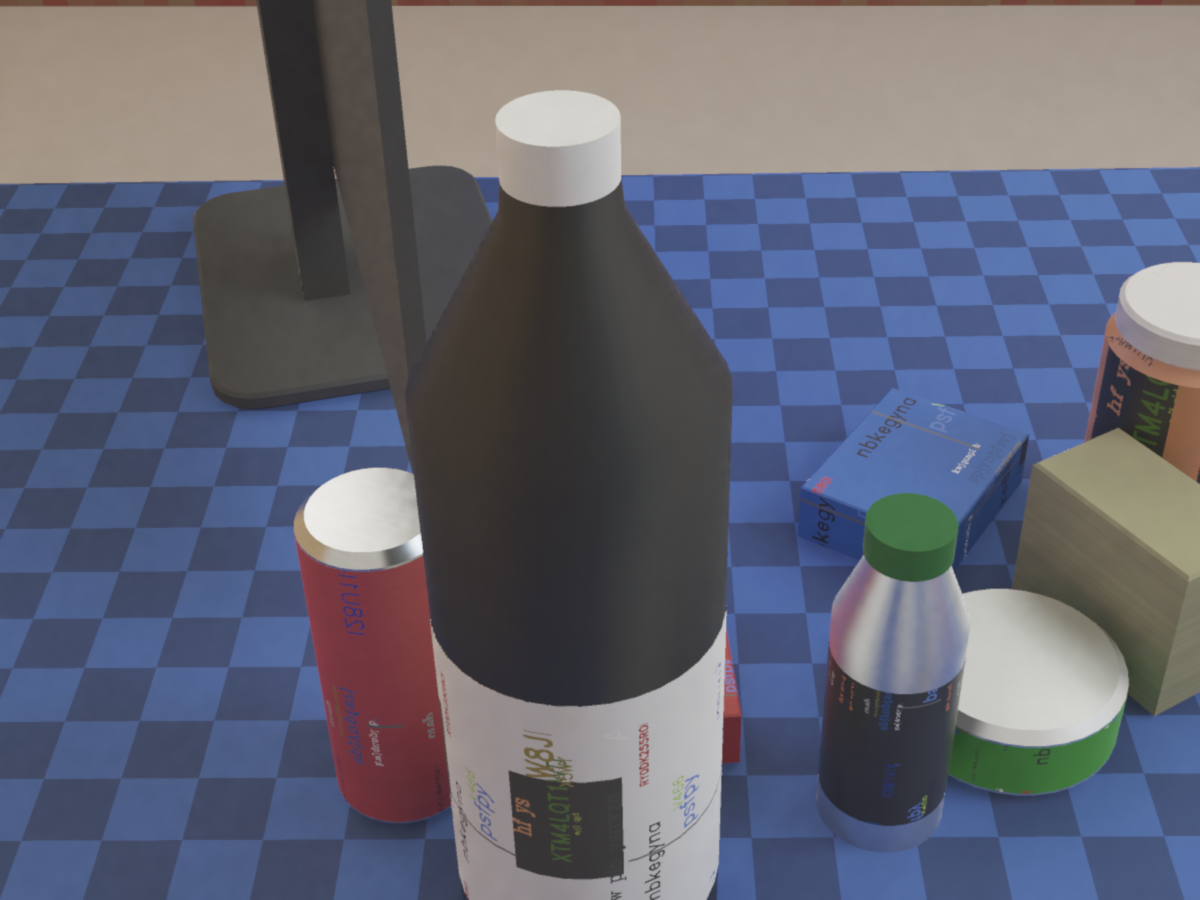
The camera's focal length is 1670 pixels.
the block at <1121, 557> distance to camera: 64.5cm
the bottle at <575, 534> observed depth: 42.2cm
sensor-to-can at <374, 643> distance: 56.6cm
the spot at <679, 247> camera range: 96.0cm
